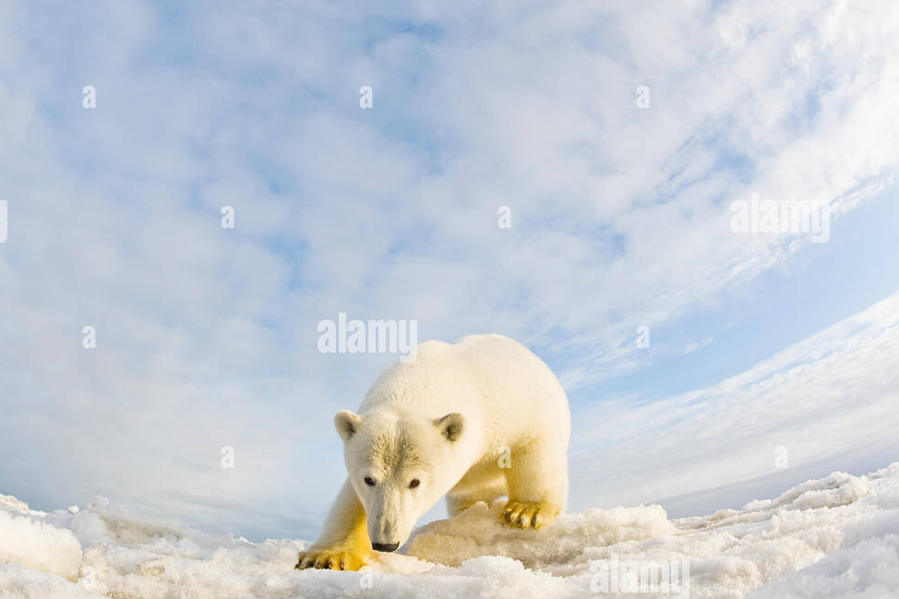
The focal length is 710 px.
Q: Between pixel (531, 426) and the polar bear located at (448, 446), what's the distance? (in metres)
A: around 0.73 m
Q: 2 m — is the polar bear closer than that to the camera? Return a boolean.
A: false
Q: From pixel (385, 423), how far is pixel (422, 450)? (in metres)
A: around 0.20 m
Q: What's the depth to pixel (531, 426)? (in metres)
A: around 3.66 m
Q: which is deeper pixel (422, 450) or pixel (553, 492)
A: pixel (553, 492)
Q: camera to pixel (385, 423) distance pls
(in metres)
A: around 3.05 m
